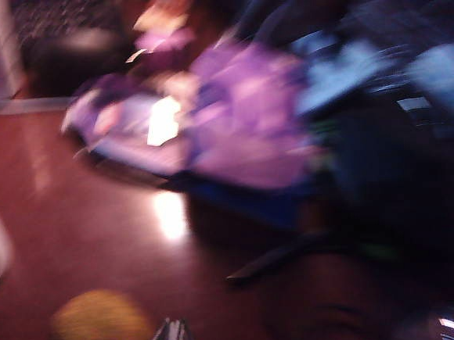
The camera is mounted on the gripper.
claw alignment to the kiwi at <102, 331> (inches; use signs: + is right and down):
-2.1, 4.0
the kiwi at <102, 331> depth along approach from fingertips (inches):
2.8
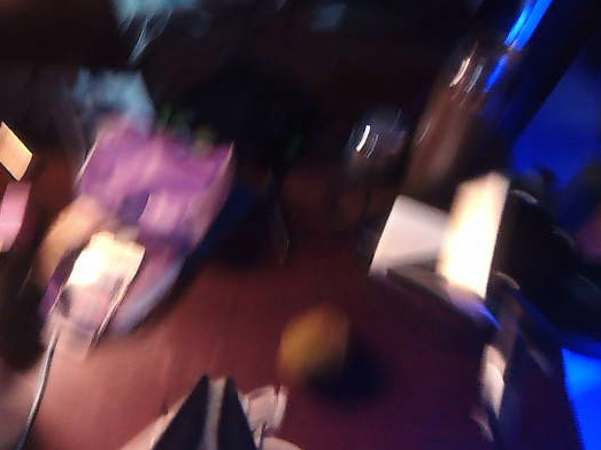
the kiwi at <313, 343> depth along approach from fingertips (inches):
12.2
